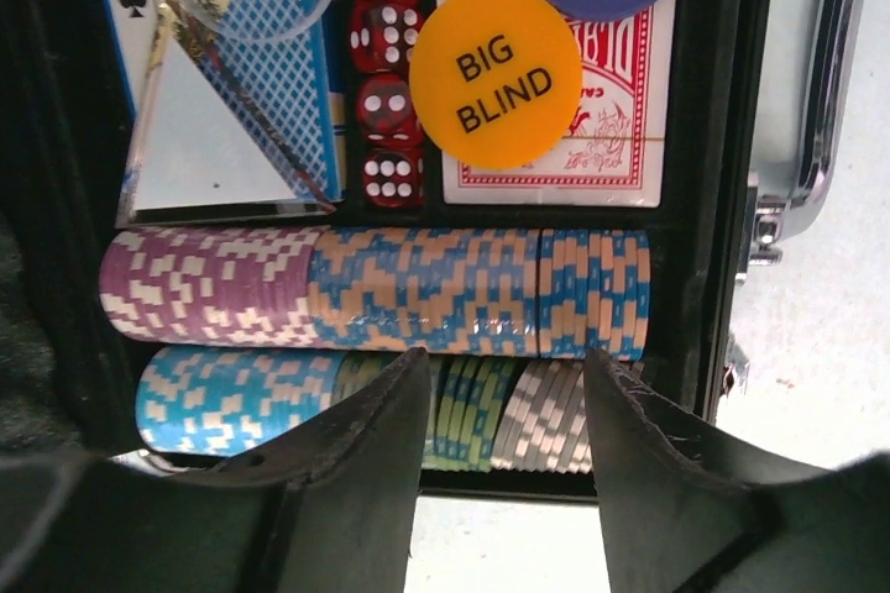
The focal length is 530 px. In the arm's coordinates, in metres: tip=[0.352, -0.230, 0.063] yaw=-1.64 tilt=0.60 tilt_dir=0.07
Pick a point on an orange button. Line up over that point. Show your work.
Orange button: pixel (495, 64)
Where the gripper would land: (507, 351)
Gap right in the image ~ -0.005 m
Gap up in the image ~ 0.080 m
Image right, in the arm's axes = (cos(yaw), sin(yaw)) = (cos(-1.64), sin(-1.64)) = (-0.069, -0.998)
Image up, in the arm's axes = (-sin(yaw), cos(yaw)) = (0.998, -0.069)
Move = gap right * image right + gap up * image up = -0.005 * (-0.069, -0.998) + 0.080 * (0.998, -0.069) = (0.080, -0.001) m
Target = tip + move = (0.352, -0.230) + (0.080, -0.001) = (0.432, -0.231) m
Distance to move = sqrt(0.080**2 + (-0.001)**2) = 0.080 m
Lined up already (within 0.02 m)? 0.080 >= 0.02, so no
